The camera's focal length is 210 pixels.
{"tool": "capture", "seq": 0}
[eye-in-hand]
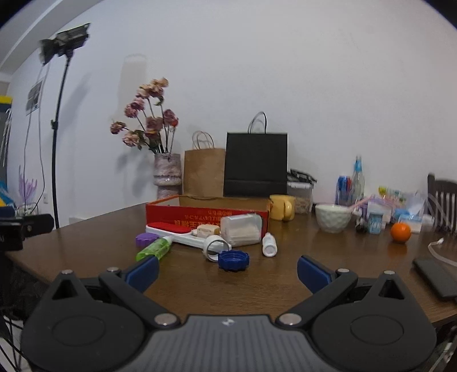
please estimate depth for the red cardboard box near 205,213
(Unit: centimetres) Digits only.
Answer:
52.2
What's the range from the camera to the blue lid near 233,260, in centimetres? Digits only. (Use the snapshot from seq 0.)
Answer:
34.2
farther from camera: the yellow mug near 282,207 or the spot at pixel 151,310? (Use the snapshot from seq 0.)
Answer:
yellow mug near 282,207
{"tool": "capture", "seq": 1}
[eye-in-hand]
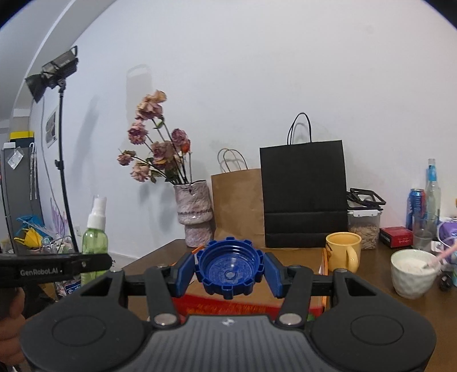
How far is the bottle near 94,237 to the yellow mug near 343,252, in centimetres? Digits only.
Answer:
48.5
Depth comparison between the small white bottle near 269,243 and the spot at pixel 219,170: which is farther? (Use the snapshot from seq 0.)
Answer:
spot at pixel 219,170
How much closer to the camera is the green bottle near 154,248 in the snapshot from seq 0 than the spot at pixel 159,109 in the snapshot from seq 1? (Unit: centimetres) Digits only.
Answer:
18.6
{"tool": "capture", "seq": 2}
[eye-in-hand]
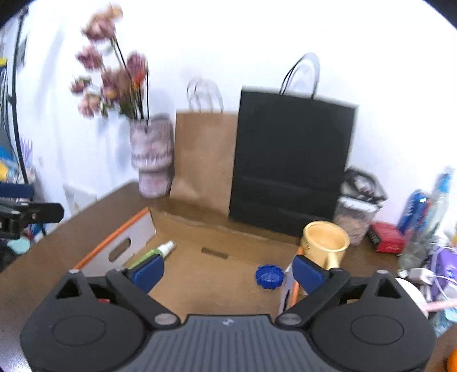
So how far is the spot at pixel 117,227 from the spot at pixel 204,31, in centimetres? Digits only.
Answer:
59.3
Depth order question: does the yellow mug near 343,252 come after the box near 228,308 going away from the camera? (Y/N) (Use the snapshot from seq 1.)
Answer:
Y.
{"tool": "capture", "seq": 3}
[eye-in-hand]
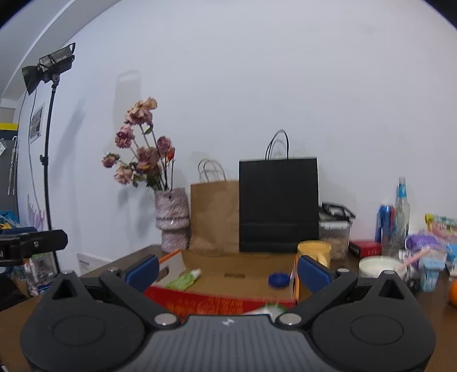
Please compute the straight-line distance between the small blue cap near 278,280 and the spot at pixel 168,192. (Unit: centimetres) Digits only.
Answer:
49.3
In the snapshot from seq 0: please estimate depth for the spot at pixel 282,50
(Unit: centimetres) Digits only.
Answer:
83.1
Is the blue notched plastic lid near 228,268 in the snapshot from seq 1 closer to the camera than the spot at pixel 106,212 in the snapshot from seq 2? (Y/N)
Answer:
Y.
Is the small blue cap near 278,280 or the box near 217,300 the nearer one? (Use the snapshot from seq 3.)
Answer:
box
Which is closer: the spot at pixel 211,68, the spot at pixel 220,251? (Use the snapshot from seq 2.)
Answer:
spot at pixel 220,251
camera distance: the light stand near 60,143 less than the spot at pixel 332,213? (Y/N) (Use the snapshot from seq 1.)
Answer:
N.
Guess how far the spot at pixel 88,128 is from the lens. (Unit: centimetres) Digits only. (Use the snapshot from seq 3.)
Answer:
104.0
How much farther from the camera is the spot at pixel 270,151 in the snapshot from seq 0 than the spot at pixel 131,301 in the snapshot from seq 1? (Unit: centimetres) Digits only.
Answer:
38.7
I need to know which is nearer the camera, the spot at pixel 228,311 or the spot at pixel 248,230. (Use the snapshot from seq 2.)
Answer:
spot at pixel 228,311
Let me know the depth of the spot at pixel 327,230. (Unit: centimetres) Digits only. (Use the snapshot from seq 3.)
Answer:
61.5
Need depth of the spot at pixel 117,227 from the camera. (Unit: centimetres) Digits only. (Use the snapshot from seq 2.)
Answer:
49.8
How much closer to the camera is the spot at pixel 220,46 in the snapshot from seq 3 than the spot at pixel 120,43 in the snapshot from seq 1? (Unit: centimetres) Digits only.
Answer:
16.4
